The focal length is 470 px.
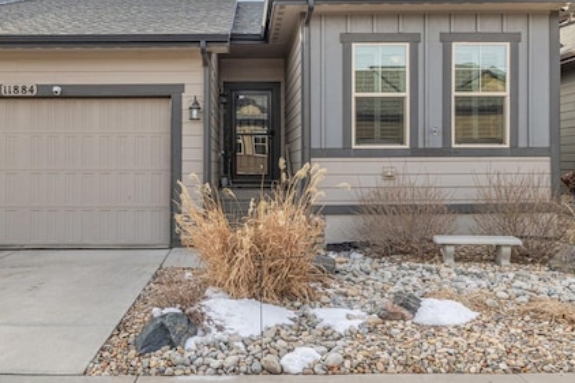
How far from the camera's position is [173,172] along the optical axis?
6.83 m

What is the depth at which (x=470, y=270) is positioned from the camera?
545 centimetres

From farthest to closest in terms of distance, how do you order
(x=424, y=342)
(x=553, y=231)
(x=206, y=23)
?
(x=206, y=23) > (x=553, y=231) > (x=424, y=342)

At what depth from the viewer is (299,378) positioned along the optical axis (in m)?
3.02

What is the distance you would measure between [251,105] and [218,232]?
5631 millimetres

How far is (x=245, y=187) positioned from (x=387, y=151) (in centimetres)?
335

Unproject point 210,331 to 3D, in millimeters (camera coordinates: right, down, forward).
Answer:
(-582, 1040, 3488)

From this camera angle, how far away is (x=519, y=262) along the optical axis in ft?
19.6

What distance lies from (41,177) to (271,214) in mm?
4347

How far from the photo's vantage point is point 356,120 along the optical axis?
675 cm

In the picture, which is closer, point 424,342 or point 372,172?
point 424,342

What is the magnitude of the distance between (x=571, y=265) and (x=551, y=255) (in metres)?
0.37

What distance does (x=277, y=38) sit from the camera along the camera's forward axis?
25.8ft

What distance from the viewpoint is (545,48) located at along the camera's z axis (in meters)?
6.88

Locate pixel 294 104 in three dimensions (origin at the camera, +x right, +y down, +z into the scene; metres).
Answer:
(0.11, -1.46, 7.73)

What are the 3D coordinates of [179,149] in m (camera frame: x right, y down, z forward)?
(-1.63, -0.64, 6.81)

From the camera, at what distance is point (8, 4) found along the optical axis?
845 centimetres

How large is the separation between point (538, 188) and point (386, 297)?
3608mm

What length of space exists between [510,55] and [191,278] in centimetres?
541

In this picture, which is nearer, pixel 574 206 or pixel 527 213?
pixel 527 213

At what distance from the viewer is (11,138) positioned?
6.61 m

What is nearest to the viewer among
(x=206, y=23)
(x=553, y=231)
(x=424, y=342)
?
(x=424, y=342)

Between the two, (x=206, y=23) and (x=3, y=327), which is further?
(x=206, y=23)
